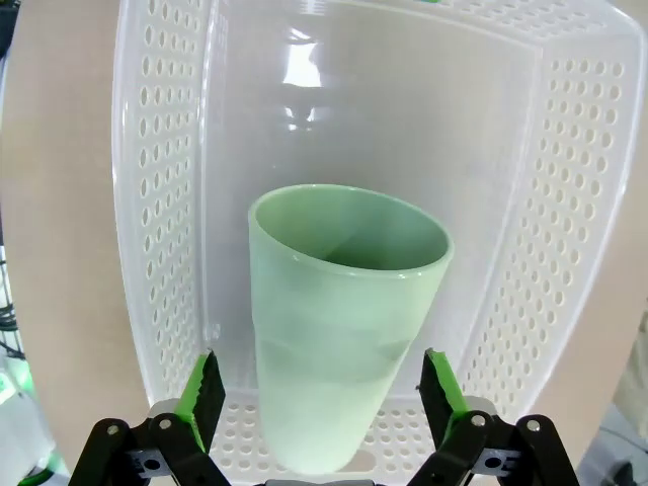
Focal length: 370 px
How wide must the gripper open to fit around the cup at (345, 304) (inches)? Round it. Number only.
3

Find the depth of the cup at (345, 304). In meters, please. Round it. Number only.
0.13

